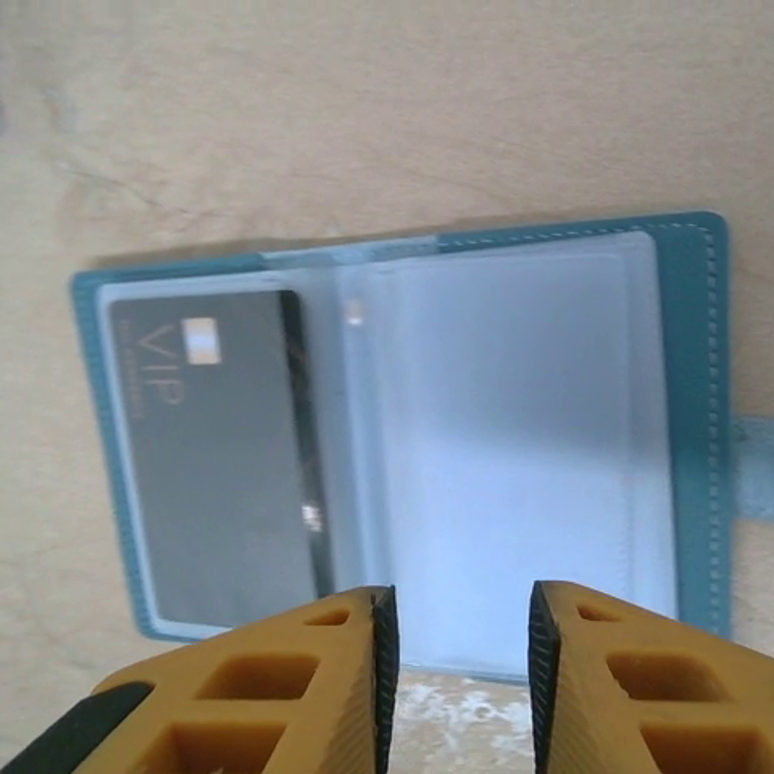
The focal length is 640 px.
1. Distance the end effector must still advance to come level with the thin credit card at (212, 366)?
Something like 6.9 centimetres.
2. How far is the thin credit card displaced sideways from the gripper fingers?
For the thin credit card: 6.1 centimetres left.
